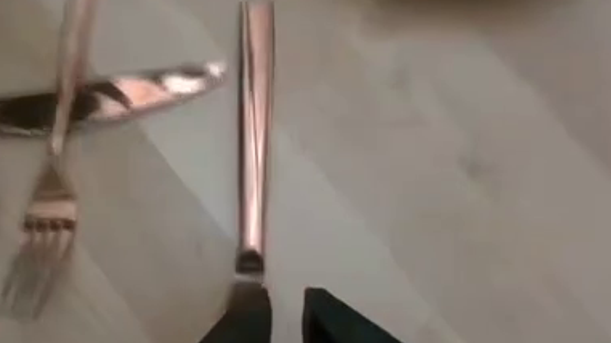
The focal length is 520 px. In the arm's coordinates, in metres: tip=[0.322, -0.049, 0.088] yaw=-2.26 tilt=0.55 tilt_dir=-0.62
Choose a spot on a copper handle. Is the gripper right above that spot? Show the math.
Copper handle: pixel (252, 124)
Where the gripper would land: (278, 309)
Error right in the picture ≈ -0.010 m
Error up in the picture ≈ 0.075 m
Picture right, in the arm's axes = (cos(yaw), sin(yaw)) = (cos(-2.26), sin(-2.26)) = (-0.636, -0.772)
Picture up, in the arm's axes = (-sin(yaw), cos(yaw)) = (0.772, -0.636)
Move = error right × picture right + error up × picture up = -0.010 × (-0.636, -0.772) + 0.075 × (0.772, -0.636) = (0.064, -0.040) m
Goal = tip + move = (0.322, -0.049) + (0.064, -0.040) = (0.386, -0.089) m
Distance to move = √(0.064² + (-0.040)²) = 0.075 m
Lined up (within 0.02 m)? 0.075 ≥ 0.02, so no
